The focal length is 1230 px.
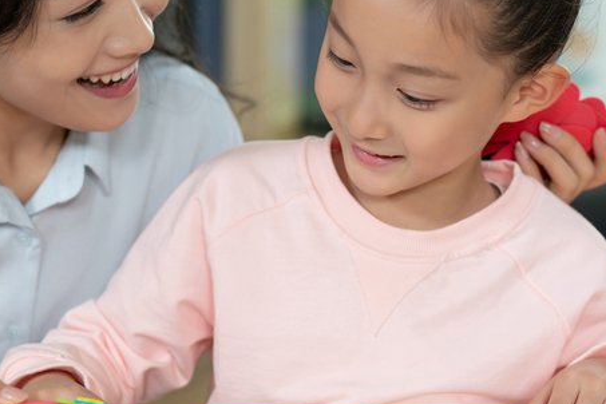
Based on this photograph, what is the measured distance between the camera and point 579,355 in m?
1.05

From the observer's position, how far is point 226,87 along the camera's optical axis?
1401 millimetres

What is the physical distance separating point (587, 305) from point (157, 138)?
0.48m

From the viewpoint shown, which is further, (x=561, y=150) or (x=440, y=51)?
(x=561, y=150)

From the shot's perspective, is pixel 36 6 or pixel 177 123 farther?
pixel 177 123

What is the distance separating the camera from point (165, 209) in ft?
3.69

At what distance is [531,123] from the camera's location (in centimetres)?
119

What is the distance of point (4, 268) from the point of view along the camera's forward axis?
1.19 metres

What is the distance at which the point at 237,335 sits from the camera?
1.08 m

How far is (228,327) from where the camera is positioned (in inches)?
42.6

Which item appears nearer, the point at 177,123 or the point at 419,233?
the point at 419,233

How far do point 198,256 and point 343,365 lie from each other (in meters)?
0.16

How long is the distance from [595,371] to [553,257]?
12 centimetres

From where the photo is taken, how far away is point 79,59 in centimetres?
108

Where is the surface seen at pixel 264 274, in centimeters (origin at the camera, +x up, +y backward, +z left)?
(-6, -108, 3)

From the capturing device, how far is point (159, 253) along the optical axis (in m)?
1.09

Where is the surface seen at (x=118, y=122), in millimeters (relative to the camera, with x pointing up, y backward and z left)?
(75, -1142, 173)

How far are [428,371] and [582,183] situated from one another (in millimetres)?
256

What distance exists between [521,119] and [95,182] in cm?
43

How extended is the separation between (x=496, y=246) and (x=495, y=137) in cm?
17

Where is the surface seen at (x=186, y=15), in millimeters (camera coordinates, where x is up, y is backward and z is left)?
(219, -1429, 136)
